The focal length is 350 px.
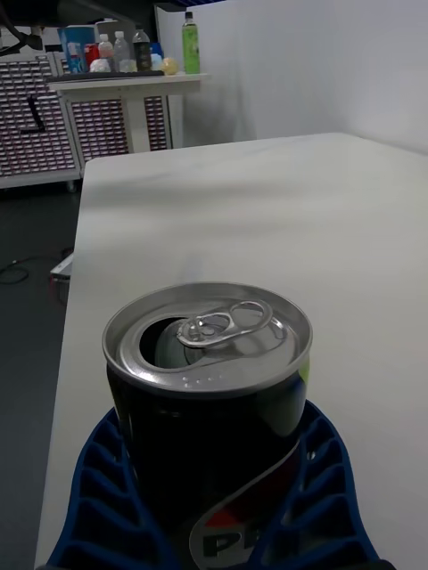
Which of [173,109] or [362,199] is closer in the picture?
[362,199]

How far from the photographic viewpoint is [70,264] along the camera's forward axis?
6.389ft

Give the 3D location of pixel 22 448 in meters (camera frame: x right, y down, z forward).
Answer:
(-0.561, 0.482, 1.036)

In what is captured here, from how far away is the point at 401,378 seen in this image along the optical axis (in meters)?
0.202

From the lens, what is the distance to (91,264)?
33.7 centimetres

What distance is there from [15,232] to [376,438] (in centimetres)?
273.4

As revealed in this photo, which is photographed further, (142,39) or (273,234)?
(142,39)

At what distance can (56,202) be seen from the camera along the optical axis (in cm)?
294.8

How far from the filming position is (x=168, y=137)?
3187 millimetres

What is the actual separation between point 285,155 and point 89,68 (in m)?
1.363

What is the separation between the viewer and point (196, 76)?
1.360m

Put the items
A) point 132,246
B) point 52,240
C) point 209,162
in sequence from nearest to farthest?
point 132,246
point 209,162
point 52,240

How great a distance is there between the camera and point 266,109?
1234 millimetres

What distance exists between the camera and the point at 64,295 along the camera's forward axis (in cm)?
174.4

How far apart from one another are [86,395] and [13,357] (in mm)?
1386

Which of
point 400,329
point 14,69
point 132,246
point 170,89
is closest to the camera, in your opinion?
point 400,329

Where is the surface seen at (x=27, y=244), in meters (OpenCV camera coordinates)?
(-1.191, -0.282, 2.264)

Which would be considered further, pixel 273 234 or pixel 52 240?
pixel 52 240

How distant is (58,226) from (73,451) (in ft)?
8.527

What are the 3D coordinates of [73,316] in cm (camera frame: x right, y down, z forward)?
(-10.5, 2.2, 26.9)

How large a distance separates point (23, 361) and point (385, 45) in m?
1.475

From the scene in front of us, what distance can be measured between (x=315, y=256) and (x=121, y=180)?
14.86 inches

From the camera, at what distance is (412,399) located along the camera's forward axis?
0.624 ft
